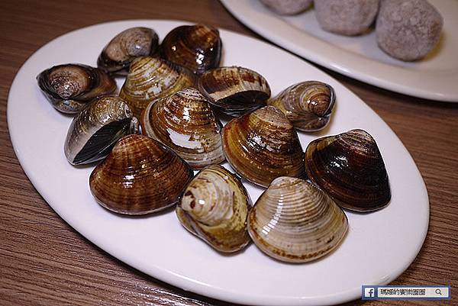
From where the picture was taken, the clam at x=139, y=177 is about 34.9 centimetres away.
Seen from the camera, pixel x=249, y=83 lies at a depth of 39.6 centimetres.
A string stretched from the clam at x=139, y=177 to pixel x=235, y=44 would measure 15.2 centimetres.
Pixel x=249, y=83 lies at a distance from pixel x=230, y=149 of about 4.6 centimetres.
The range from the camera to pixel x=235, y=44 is 46.9 centimetres.
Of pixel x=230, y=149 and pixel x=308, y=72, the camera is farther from pixel x=308, y=72.
